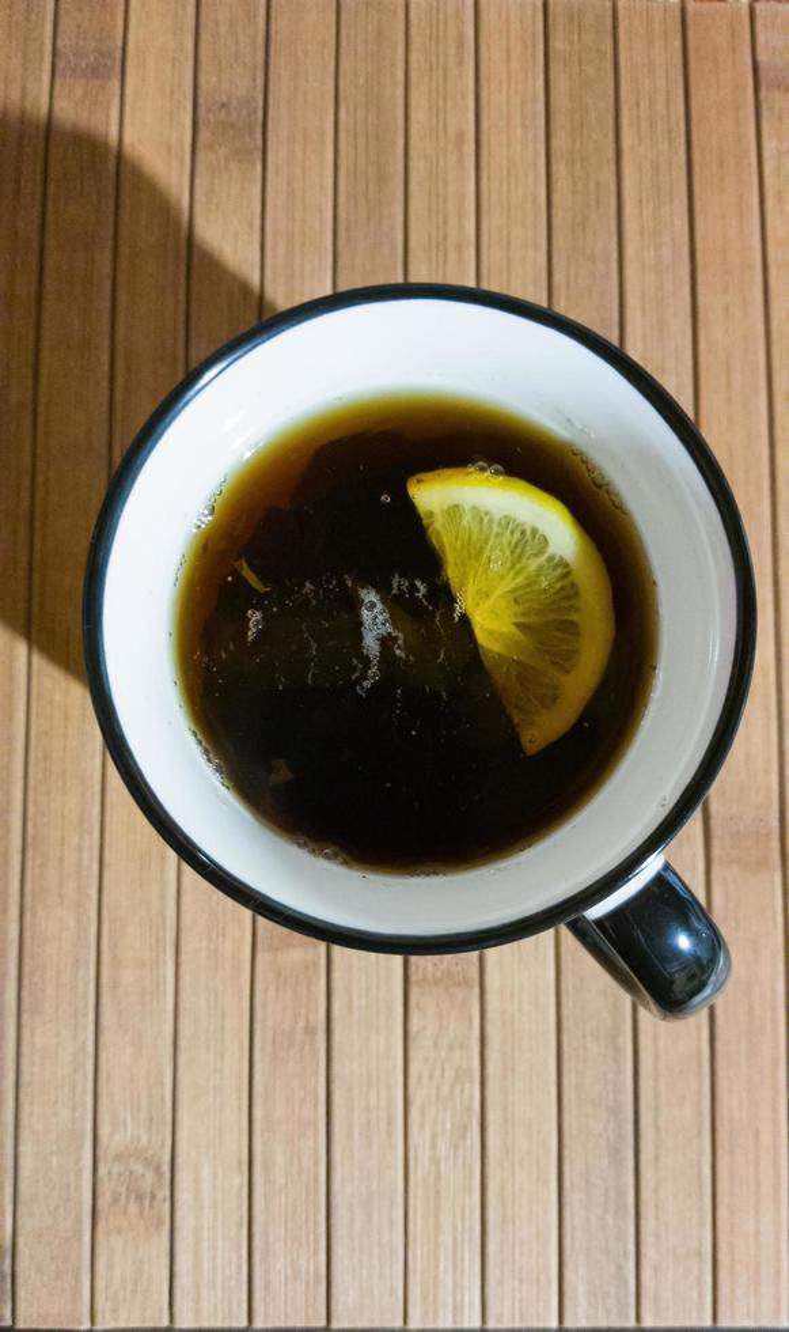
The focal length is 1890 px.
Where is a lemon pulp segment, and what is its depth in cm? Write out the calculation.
Pixel: (522, 593)
Edge pixels: (465, 468), (576, 718)
Apparent span = sqrt((576 - 465)**2 + (718 - 468)**2) = 274 px
Real span ~ 4.1 cm
Distance = focal length * real span / apparent span = 1890 * 4.1 / 274 = 28.3 cm
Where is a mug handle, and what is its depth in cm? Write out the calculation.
Pixel: (657, 943)
Edge pixels: (606, 899), (714, 995)
Apparent span = sqrt((714 - 606)**2 + (995 - 899)**2) = 144 px
Real span ~ 2.0 cm
Distance = focal length * real span / apparent span = 1890 * 2.0 / 144 = 26.2 cm
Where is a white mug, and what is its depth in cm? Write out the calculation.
Pixel: (671, 725)
Edge pixels: (226, 349), (714, 991)
Apparent span = sqrt((714 - 226)**2 + (991 - 349)**2) = 806 px
Real span ~ 11.3 cm
Distance = focal length * real span / apparent span = 1890 * 11.3 / 806 = 26.5 cm
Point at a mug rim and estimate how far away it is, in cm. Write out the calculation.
Pixel: (306, 919)
Edge pixels: (88, 576), (751, 669)
Apparent span = sqrt((751 - 88)**2 + (669 - 576)**2) = 669 px
Real span ~ 9.1 cm
Distance = focal length * real span / apparent span = 1890 * 9.1 / 669 = 25.7 cm
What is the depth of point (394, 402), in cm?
29.1
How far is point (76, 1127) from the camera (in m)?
0.305
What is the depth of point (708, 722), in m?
0.261
